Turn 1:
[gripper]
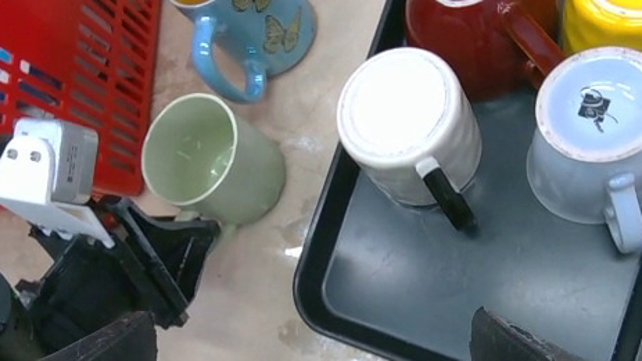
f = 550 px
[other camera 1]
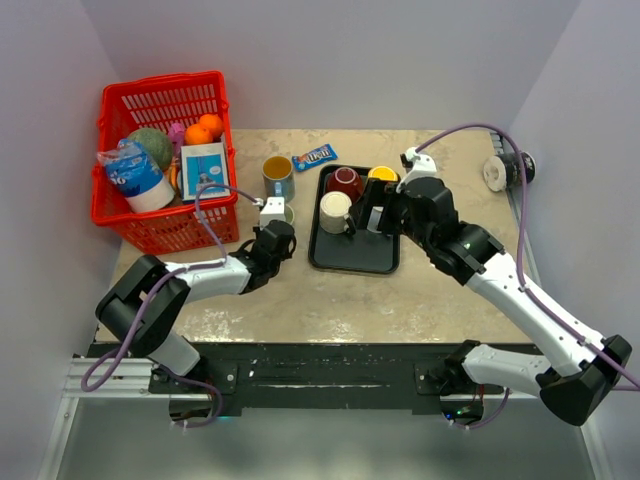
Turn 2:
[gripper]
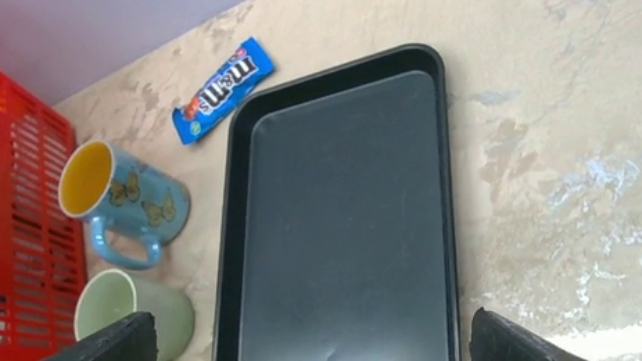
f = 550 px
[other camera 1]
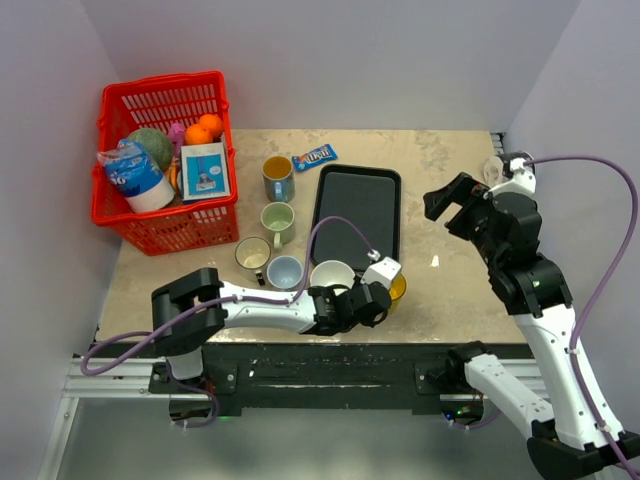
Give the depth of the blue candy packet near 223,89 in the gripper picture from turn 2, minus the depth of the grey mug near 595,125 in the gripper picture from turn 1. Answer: 33.4 centimetres.
